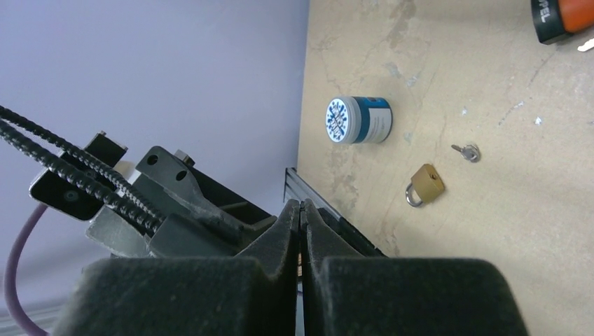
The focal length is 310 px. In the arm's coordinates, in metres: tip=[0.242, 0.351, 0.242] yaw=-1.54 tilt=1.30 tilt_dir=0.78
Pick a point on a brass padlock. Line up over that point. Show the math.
Brass padlock: pixel (427, 185)
Spot straight below the gripper: (299, 203)
Error right in the picture ≈ -0.131 m, after correcting for the viewing angle (in raw pixels, the point is right of the landing spot)
Error up in the picture ≈ -0.021 m, after correcting for the viewing angle (in raw pixels, the point is above the landing spot)
Picture right, in the arm's axes = (cos(yaw), sin(yaw)) = (cos(-1.54), sin(-1.54)) = (0.031, -1.000)
Picture up, in the arm's axes = (-sin(yaw), cos(yaw)) = (1.000, 0.031)
Move = error right × picture right + error up × picture up = -0.131 × (0.031, -1.000) + (-0.021) × (1.000, 0.031) = (-0.025, 0.130) m
Goal = tip + move = (0.242, 0.351) + (-0.025, 0.130) = (0.217, 0.481) m
Distance to move = √((-0.025)² + 0.130²) = 0.132 m
Lined up to begin with (within 0.02 m)? 0.132 ≥ 0.02, so no
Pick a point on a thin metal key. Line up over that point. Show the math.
Thin metal key: pixel (471, 154)
Spot straight below the gripper: (299, 203)
Error right in the picture ≈ -0.085 m, after correcting for the viewing angle (in raw pixels, the point is right of the landing spot)
Error up in the picture ≈ 0.017 m
Picture right, in the arm's axes = (cos(yaw), sin(yaw)) = (cos(-1.54), sin(-1.54)) = (0.031, -1.000)
Picture up, in the arm's axes = (-sin(yaw), cos(yaw)) = (1.000, 0.031)
Move = error right × picture right + error up × picture up = -0.085 × (0.031, -1.000) + 0.017 × (1.000, 0.031) = (0.014, 0.086) m
Goal = tip + move = (0.242, 0.351) + (0.014, 0.086) = (0.256, 0.437) m
Distance to move = √(0.014² + 0.086²) = 0.087 m
Lined up to begin with (within 0.02 m)? 0.087 ≥ 0.02, so no
